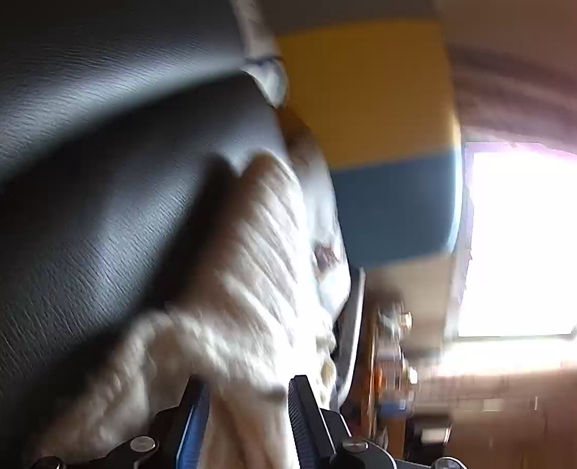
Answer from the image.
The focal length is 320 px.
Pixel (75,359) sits 7.3 centimetres from the camera.
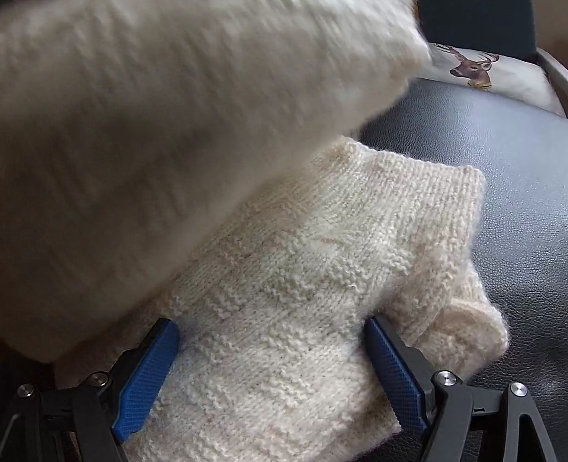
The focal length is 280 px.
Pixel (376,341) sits 8.3 centimetres from the camera.
